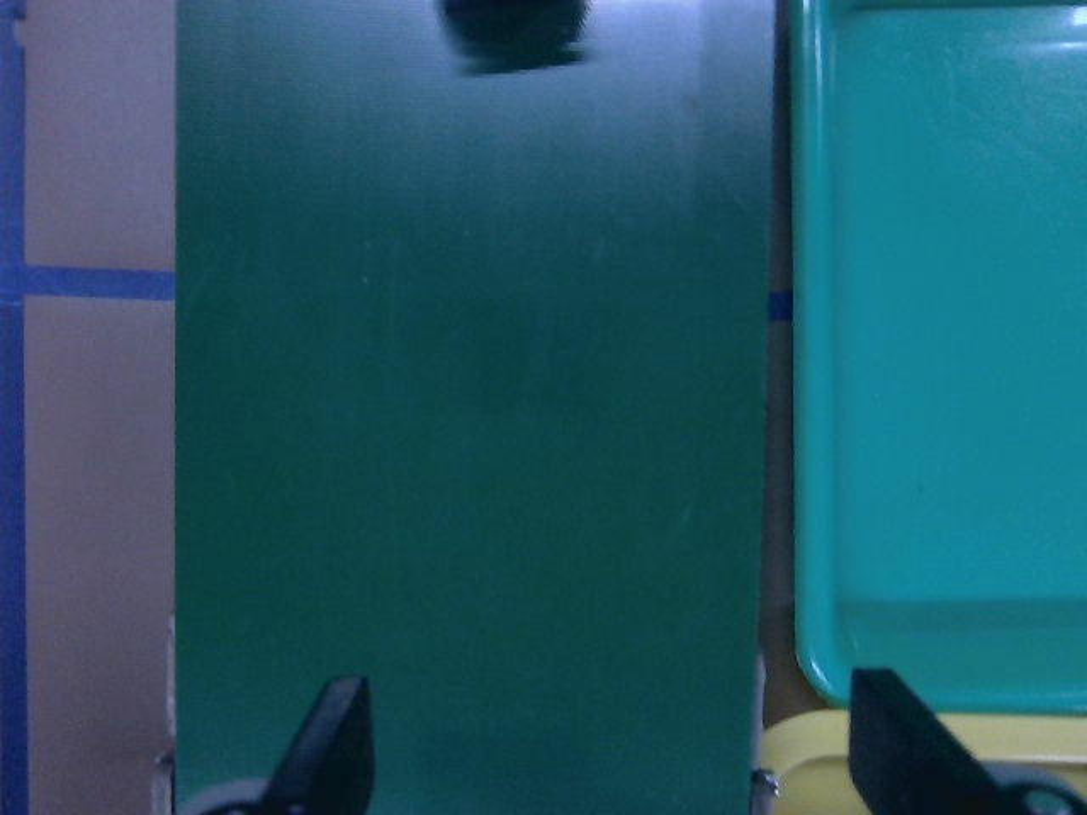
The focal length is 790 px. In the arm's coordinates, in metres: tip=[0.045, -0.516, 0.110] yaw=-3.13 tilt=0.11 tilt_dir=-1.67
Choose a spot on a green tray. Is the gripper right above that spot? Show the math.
Green tray: at (941, 111)
Going straight down, the gripper lands at: (591, 628)
Offset right in the picture ~ 0.124 m
Offset up in the picture ~ 0.154 m
Picture right, in the arm's axes = (cos(yaw), sin(yaw)) = (cos(-3.13), sin(-3.13)) = (-1.000, -0.012)
Picture up, in the arm's axes = (-sin(yaw), cos(yaw)) = (0.012, -1.000)
Move = offset right * picture right + offset up * picture up = 0.124 * (-1.000, -0.012) + 0.154 * (0.012, -1.000) = (-0.122, -0.155) m
Goal = tip + move = (0.045, -0.516) + (-0.122, -0.155) = (-0.077, -0.671) m
Distance to move = sqrt((-0.122)**2 + (-0.155)**2) = 0.197 m
Lined up (within 0.02 m)? 0.197 >= 0.02, so no
